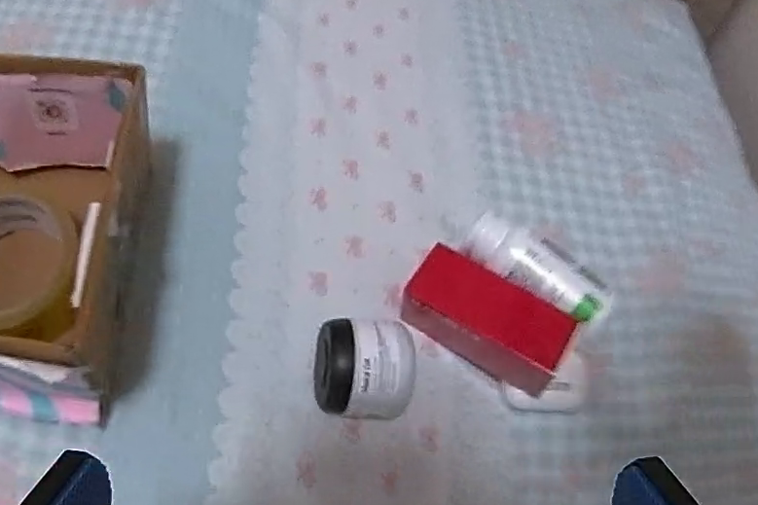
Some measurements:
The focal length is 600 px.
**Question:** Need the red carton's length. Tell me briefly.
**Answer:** Around 10.3 cm, longest side.

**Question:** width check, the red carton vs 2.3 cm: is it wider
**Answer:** yes

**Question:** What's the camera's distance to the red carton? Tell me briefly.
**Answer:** The camera is 34.7 cm from the red carton.

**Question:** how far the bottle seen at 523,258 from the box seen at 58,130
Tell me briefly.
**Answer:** 30.8 cm

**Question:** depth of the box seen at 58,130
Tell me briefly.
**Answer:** 33.8 cm or so.

